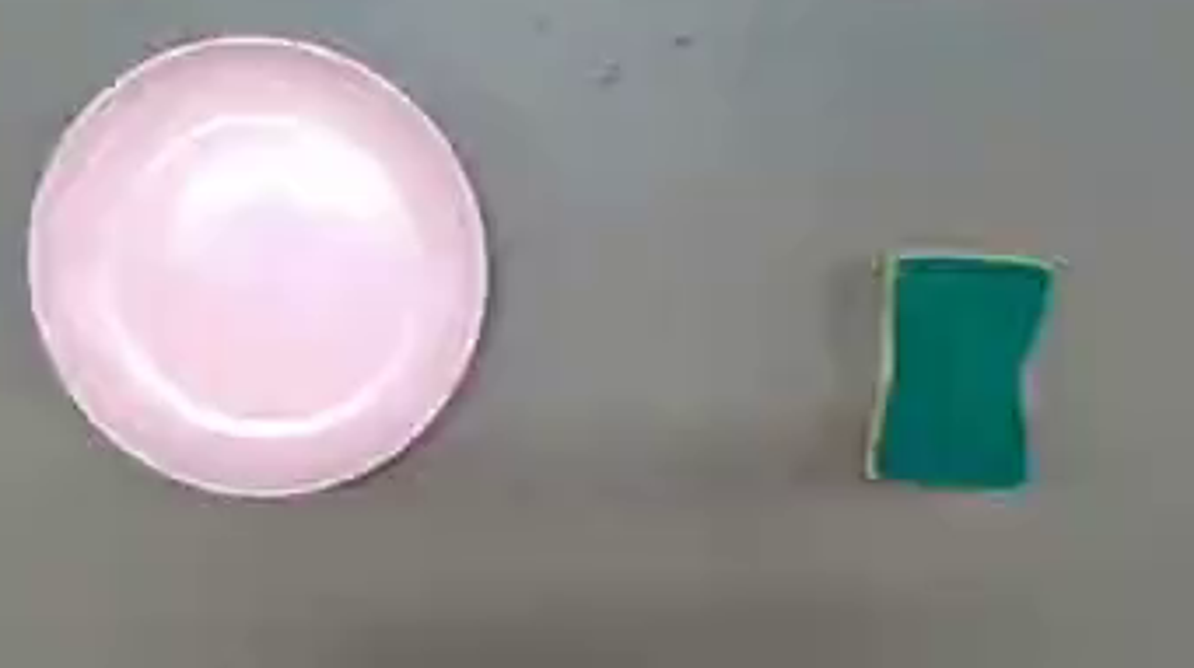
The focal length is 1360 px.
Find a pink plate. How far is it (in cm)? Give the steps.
Pixel: (257, 243)
Endpoints: (29, 267), (484, 267)
Size in pixels = 484 - 29 = 455 px
Real size: about 20.1 cm
Distance from the camera = focal length * real size / size in pixels = 1360 * 20.1 / 455 = 60.1 cm
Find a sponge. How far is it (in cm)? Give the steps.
Pixel: (964, 313)
Endpoints: (949, 488), (969, 254)
Size in pixels = sqrt((969 - 949)^2 + (488 - 254)^2) = 235 px
Real size: about 10.4 cm
Distance from the camera = focal length * real size / size in pixels = 1360 * 10.4 / 235 = 60.2 cm
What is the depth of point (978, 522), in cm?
62.2
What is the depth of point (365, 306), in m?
0.606
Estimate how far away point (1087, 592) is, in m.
0.627
